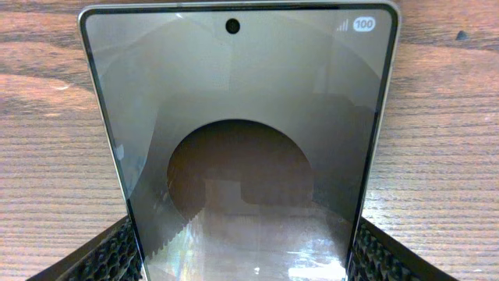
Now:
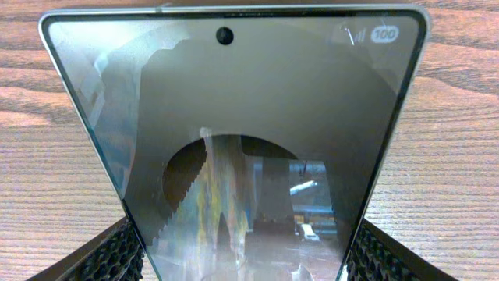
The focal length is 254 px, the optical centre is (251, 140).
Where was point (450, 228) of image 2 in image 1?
[491, 241]
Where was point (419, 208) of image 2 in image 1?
[454, 218]
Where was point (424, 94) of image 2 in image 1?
[479, 74]
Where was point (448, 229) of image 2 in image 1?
[489, 242]
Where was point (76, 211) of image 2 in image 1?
[31, 222]
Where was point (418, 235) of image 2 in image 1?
[450, 249]
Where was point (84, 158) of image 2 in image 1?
[33, 158]
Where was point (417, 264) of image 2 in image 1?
on the gripper
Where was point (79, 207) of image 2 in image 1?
[34, 217]
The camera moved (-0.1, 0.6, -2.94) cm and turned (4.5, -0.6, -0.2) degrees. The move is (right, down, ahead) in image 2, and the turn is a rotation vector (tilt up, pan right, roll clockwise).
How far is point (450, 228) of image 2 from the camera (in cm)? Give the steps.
In image 1: (491, 241)
Lens distortion: small
With the camera's turn undone = (491, 241) rotated by (-4.5, 0.6, 0.2) degrees = (504, 267)
Disparity in x = 504 − 450 = 54 px
Pixels from centre = 504 − 251 = 253 px
Depth = (focal length × move right − pixels from centre × move ahead) / disparity = (254 × (-0.1) − 253 × (-2.94)) / 54 = (-25.4 − (-743.82)) / 54 = 718.42 / 54 = 13.3 cm
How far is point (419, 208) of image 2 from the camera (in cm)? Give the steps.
In image 1: (454, 218)
Lens distortion: small
With the camera's turn undone = (454, 218) rotated by (-4.5, 0.6, 0.2) degrees = (464, 242)
Disparity in x = 464 − 419 = 45 px
Pixels from centre = 464 − 251 = 213 px
Depth = (focal length × move right − pixels from centre × move ahead) / disparity = (254 × (-0.1) − 213 × (-2.94)) / 45 = (-25.4 − (-626.22)) / 45 = 600.82 / 45 = 13.4 cm
